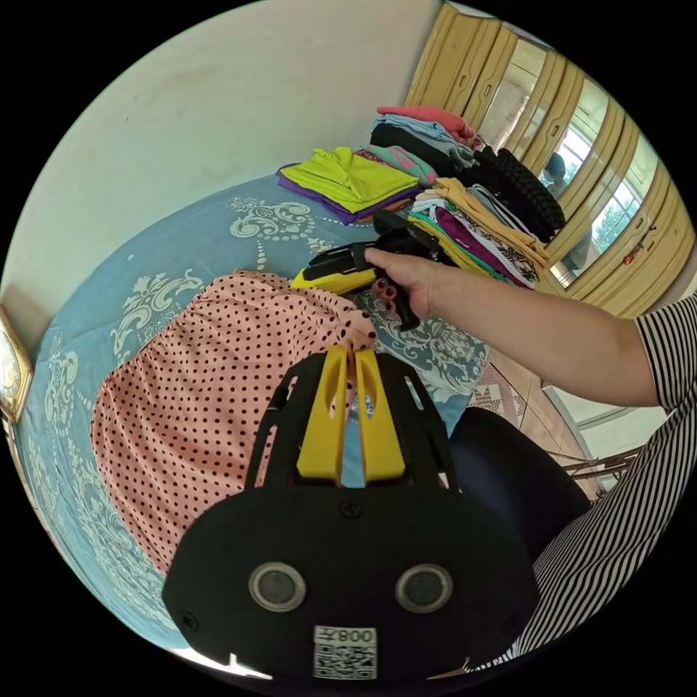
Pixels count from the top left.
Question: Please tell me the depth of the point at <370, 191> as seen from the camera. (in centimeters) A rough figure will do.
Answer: 54

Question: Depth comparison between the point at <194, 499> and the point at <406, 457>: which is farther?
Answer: point at <194, 499>

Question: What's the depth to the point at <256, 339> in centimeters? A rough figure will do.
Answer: 34

